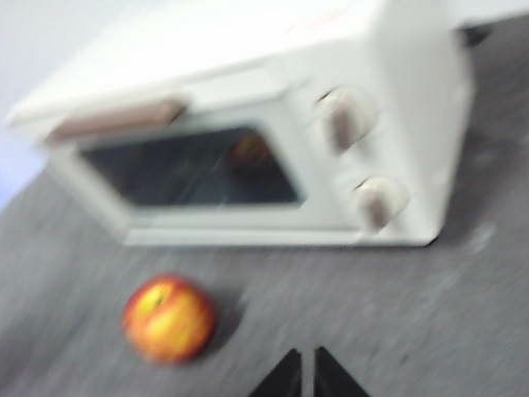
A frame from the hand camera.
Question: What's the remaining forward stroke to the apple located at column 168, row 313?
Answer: About 231 mm.

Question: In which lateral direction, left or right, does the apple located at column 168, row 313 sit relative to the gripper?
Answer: The apple located at column 168, row 313? left.

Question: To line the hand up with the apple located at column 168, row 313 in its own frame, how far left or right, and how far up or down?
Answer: Go 111 mm to the left and 114 mm down.

